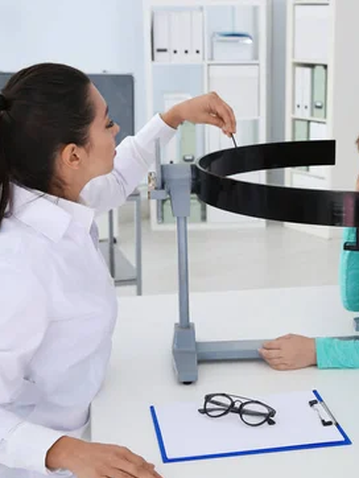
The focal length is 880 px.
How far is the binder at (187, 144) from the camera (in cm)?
513.7
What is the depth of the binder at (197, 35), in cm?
522.9
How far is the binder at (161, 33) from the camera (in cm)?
518.4
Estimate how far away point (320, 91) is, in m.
5.250
